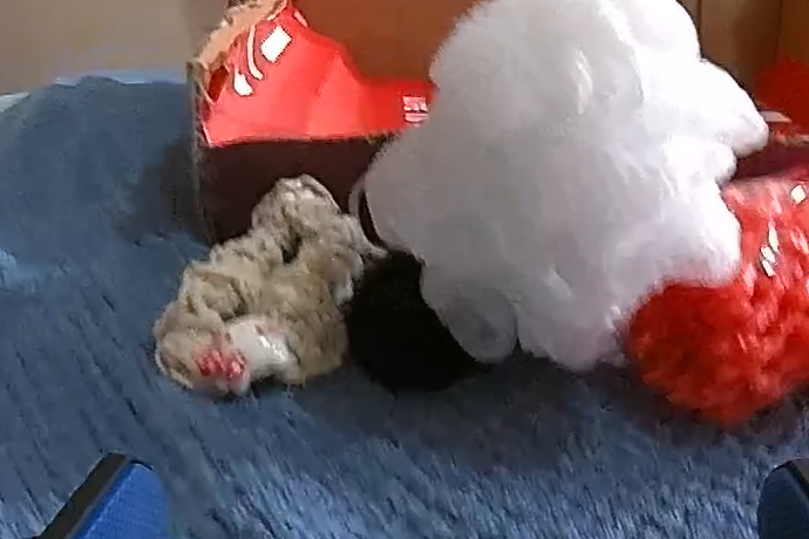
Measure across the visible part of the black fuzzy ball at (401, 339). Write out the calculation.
True size ≈ 3.4 cm
Opposite edges: (363, 278), (433, 390)
Size in pixels = √((433 − 363)² + (390 − 278)²) = 132 px
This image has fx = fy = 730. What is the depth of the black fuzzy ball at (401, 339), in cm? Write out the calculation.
Distance from the camera = focal length × true size ÷ size in pixels = 730 × 3.4 ÷ 132 = 18.8 cm
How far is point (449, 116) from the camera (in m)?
0.152
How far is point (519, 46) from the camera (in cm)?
14.4
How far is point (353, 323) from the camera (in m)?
0.183
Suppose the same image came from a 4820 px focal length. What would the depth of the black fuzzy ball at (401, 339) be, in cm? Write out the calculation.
Distance from the camera = focal length × true size ÷ size in pixels = 4820 × 3.4 ÷ 132 = 124.2 cm
